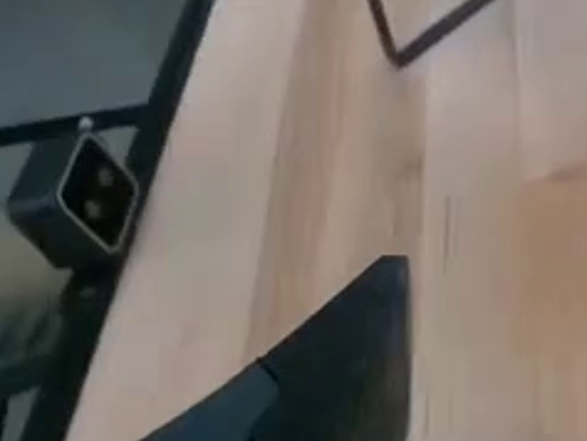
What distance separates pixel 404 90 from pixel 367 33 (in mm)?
57

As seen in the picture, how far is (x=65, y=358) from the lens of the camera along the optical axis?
371 mm

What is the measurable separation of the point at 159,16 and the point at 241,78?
177.2 centimetres

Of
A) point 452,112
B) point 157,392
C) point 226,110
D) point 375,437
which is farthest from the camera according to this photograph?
point 226,110

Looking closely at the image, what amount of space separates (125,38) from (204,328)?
1.88 meters

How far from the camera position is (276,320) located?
343 mm

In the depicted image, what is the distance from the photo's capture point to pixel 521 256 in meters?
0.32

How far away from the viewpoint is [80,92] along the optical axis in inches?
80.16

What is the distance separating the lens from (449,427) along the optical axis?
28.6cm

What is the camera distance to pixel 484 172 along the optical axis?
0.35 metres

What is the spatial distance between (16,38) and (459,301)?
7.215 ft

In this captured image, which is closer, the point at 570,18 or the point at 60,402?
the point at 60,402

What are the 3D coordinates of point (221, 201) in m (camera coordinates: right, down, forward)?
(-0.032, -0.009, 0.398)

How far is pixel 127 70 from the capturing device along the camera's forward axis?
2032 mm

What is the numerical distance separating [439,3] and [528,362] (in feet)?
0.75

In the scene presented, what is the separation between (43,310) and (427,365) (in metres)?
0.52

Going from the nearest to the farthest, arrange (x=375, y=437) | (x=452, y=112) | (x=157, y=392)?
1. (x=375, y=437)
2. (x=157, y=392)
3. (x=452, y=112)

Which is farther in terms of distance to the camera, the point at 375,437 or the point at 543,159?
the point at 543,159

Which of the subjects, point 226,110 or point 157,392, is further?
point 226,110

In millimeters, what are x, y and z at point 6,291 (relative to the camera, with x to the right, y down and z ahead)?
(-234, 57, 748)

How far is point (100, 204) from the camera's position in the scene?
37.9 cm

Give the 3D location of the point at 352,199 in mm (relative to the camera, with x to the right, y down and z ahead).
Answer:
(28, -10, 369)

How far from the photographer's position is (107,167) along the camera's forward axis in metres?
0.39
